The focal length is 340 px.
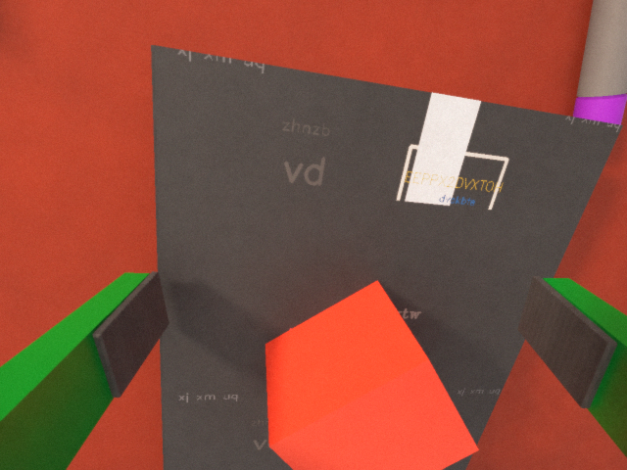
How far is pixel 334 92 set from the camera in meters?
0.09

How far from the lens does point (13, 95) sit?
0.10m

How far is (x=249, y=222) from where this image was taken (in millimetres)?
97

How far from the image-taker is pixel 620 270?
161 millimetres

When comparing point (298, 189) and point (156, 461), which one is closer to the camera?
point (298, 189)

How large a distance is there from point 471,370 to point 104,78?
0.16 meters

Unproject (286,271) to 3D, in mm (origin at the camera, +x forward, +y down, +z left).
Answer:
(104, 11, 8)

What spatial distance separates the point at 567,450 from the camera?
0.21m

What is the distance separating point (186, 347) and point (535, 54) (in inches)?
6.00

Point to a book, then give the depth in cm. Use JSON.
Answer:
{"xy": [340, 220], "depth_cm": 10.1}

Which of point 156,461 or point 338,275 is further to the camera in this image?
point 156,461

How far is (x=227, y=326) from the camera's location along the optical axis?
4.28 inches

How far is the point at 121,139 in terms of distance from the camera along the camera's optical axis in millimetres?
106

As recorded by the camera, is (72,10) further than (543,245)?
No

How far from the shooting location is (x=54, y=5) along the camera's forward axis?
3.57 inches

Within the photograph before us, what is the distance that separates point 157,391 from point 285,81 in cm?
13.6

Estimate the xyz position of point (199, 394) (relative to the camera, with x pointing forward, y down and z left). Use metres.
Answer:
(0.118, 0.055, 0.040)

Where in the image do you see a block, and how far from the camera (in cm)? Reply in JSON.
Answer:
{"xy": [360, 394], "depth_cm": 8.0}
